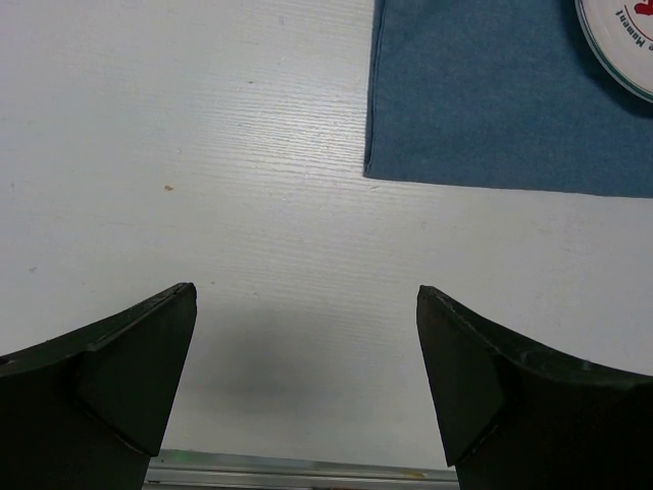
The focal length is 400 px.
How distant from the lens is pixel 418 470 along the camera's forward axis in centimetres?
33.4

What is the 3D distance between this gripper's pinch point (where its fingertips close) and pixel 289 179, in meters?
0.175

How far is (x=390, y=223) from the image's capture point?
31.7 cm

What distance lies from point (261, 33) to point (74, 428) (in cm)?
29.7

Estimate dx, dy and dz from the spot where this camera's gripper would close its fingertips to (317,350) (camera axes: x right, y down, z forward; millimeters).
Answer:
(5, 65, 172)

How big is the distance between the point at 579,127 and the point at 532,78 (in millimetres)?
55

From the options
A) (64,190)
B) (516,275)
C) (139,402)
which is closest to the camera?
(139,402)

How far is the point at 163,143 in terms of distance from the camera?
11.86 inches

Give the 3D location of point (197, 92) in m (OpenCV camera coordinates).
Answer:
(-0.091, -0.118, 0.300)

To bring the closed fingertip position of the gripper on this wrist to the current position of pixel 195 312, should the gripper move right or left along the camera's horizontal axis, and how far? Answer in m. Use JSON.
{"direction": "left", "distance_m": 0.041}

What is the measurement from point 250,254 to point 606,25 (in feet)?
1.094

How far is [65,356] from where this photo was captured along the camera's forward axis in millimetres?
79

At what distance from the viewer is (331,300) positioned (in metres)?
0.319

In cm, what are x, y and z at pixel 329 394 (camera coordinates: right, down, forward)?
(0.8, 11.8, 32.4)

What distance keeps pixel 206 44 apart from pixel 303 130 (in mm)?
96

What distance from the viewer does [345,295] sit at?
1.046 feet

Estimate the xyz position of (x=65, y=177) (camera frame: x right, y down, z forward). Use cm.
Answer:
(-19.1, -5.4, 29.9)

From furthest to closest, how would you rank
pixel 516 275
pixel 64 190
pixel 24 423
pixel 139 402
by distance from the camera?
pixel 516 275, pixel 64 190, pixel 139 402, pixel 24 423

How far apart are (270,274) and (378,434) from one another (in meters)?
0.160

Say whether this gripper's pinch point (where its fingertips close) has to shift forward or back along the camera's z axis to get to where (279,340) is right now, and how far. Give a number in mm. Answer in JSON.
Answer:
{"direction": "forward", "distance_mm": 169}

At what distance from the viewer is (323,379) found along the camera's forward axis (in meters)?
0.323

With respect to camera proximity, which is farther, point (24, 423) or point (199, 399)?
point (199, 399)

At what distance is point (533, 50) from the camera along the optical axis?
12.26 inches

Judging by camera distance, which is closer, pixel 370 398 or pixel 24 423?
pixel 24 423

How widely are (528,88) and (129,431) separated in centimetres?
34.7

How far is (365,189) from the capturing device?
0.314 m

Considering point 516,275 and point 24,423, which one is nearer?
point 24,423
